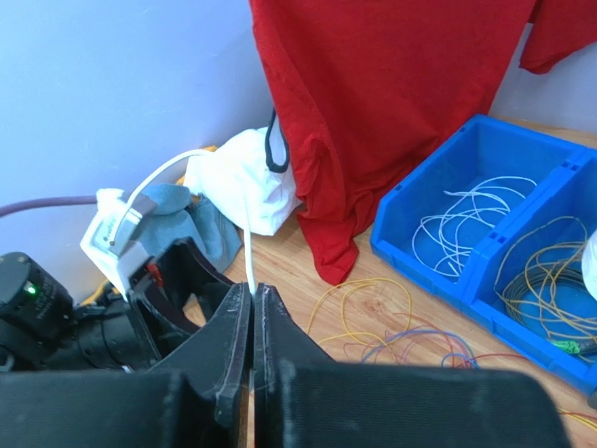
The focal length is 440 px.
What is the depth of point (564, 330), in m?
0.510
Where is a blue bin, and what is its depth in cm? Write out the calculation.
Pixel: (583, 177)
Opposite edges: (476, 320), (591, 149)
Size in pixels = sqrt((591 - 476)^2 + (320 - 149)^2) = 206 px
Actual size: about 25.2 cm
Distance = focal length * actual size / size in pixels = 440 * 25.2 / 206 = 53.8 cm
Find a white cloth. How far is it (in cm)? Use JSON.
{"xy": [230, 177], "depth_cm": 76.4}
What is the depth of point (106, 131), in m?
0.756
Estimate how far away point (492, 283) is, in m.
0.523
